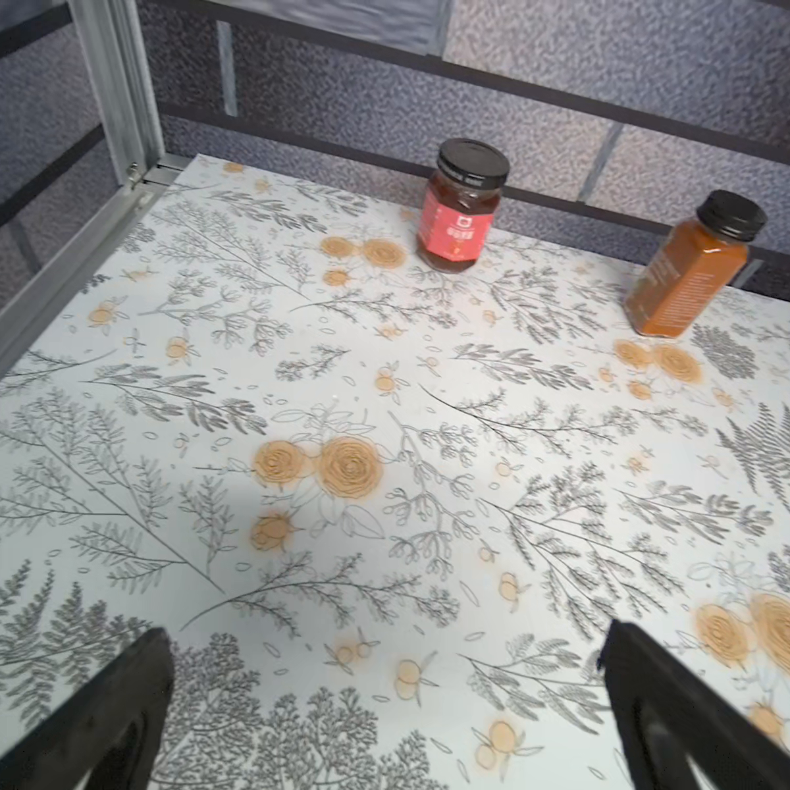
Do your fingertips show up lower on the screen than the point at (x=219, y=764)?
No.
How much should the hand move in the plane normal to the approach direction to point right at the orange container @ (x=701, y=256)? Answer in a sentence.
Go 23.3 centimetres to the right and 2.4 centimetres up.
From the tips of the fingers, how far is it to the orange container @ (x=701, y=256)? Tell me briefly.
Estimated at 35.8 centimetres.
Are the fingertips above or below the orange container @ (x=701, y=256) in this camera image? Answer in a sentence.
In the camera image, the fingertips are below the orange container @ (x=701, y=256).
